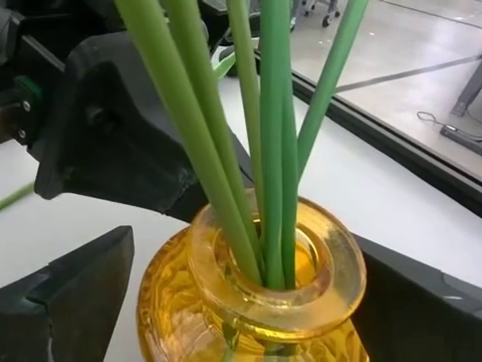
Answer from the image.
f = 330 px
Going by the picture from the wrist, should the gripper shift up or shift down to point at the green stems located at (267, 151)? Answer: up
